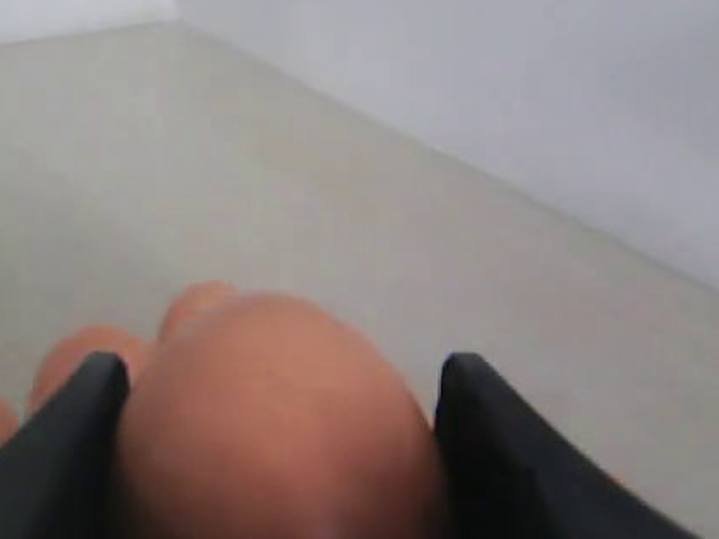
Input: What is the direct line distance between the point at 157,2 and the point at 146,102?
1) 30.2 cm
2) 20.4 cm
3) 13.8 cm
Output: 2
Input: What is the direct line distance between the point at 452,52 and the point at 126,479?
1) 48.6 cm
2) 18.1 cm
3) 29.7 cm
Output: 1
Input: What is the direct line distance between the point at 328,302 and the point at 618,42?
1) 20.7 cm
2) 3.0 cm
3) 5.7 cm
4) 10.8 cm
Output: 1
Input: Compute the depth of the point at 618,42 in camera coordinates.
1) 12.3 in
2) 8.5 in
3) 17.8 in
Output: 3
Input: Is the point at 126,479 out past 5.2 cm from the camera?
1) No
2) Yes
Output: 2
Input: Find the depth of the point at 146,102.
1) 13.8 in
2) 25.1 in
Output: 2
